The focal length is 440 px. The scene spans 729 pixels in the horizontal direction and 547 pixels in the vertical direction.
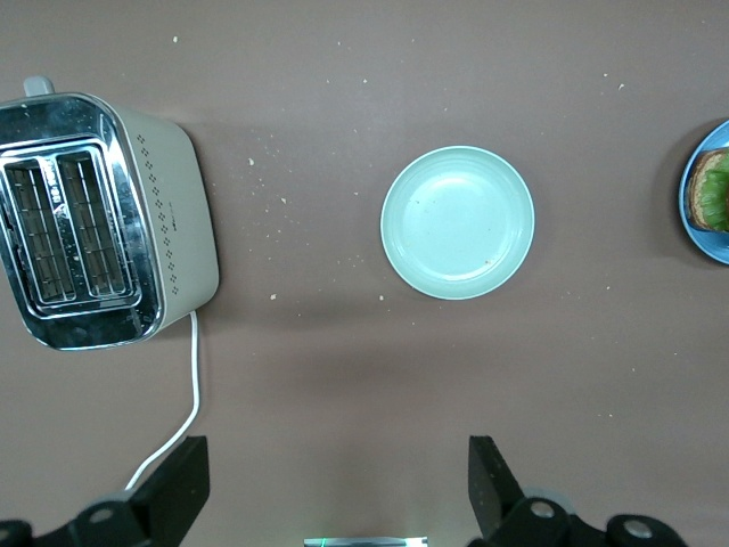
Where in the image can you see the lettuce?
(713,193)

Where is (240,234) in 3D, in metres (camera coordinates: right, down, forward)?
(-0.174, -0.060, 0.604)

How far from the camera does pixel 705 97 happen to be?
21.81 inches

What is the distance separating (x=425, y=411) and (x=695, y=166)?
1.579ft

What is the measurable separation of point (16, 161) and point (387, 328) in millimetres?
455

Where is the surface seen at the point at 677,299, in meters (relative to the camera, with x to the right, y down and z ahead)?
(0.427, 0.029, 0.605)

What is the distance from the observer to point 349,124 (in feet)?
1.879

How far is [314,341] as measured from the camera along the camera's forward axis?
631mm

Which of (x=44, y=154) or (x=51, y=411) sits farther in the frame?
(x=51, y=411)

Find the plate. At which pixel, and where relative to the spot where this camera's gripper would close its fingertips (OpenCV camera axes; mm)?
(703, 241), offset (451, -111, 411)

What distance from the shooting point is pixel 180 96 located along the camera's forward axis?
1.874ft

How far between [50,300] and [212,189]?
23.6 cm

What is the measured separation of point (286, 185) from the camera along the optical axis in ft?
1.934

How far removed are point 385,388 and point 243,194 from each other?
337mm

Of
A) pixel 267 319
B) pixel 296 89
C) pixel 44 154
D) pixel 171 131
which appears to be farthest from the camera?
pixel 267 319

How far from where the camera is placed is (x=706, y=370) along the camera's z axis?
2.046 feet

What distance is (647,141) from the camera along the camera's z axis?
56.7 cm

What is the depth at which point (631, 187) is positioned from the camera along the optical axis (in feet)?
1.896

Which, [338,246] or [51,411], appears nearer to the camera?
[338,246]
